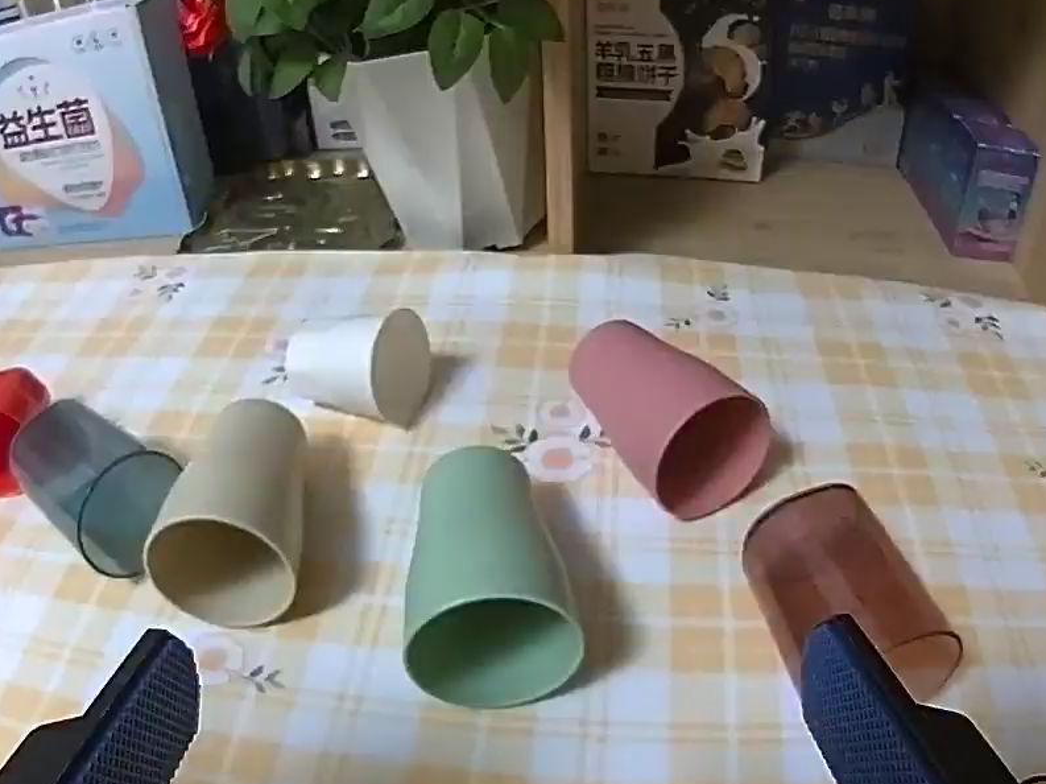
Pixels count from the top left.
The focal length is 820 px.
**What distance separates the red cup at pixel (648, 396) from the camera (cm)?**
Estimated at 38.7 cm.

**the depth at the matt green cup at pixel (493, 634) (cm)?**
Looks like 35.5 cm.

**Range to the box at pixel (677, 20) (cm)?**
Roughly 64.7 cm.

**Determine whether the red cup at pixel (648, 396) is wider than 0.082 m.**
Nope

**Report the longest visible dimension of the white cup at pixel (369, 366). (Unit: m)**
Maybe 0.083 m.

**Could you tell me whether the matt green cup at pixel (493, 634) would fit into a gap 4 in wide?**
Yep

